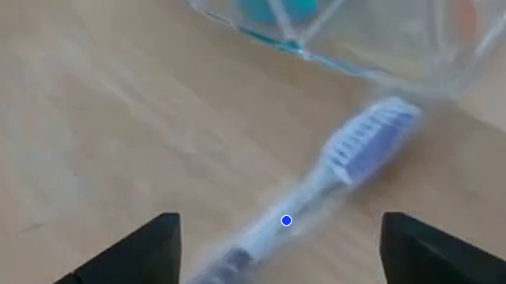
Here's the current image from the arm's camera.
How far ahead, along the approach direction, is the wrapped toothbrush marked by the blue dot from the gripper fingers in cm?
The gripper's remaining advance to be level with the wrapped toothbrush marked by the blue dot is 3.6cm.
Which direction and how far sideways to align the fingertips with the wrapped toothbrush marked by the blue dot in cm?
The lateral shift required before the jaws line up with the wrapped toothbrush marked by the blue dot is 0.6cm to the right.
